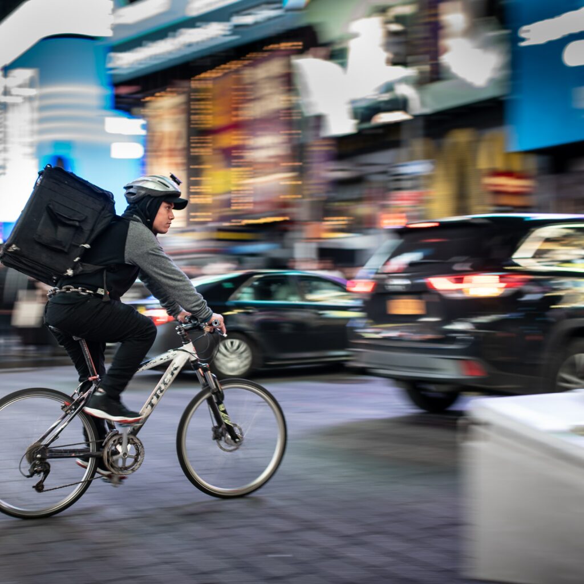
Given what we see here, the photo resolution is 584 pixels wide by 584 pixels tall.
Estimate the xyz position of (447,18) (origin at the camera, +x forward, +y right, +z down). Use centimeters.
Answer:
(2164, 361, -633)

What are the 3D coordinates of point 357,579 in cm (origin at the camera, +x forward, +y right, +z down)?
(389, 27, 120)

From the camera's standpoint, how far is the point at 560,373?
7.12 metres

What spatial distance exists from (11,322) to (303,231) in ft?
48.5

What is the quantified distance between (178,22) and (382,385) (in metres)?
30.1

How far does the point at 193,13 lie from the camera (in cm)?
3697

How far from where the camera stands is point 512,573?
3.31 m

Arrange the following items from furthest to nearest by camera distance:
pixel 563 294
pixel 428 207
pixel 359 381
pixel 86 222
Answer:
pixel 428 207 > pixel 359 381 > pixel 563 294 > pixel 86 222

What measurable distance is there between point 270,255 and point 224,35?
35.3 feet

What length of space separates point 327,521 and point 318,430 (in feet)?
9.89

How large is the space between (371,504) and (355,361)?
10.7ft

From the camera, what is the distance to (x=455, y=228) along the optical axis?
7.68 m

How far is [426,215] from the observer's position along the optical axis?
2286 centimetres

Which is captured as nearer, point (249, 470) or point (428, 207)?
point (249, 470)

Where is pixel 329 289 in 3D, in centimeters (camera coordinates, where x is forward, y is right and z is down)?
(1280, 52, -4)

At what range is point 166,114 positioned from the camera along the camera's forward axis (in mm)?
40375

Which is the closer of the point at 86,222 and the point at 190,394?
the point at 86,222

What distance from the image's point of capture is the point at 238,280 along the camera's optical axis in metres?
12.0

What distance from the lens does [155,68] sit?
3912 centimetres

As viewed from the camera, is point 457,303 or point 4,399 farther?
point 457,303

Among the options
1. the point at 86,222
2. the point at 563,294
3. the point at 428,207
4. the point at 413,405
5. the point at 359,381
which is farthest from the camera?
the point at 428,207

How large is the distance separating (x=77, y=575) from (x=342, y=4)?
25072mm

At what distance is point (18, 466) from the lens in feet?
16.2
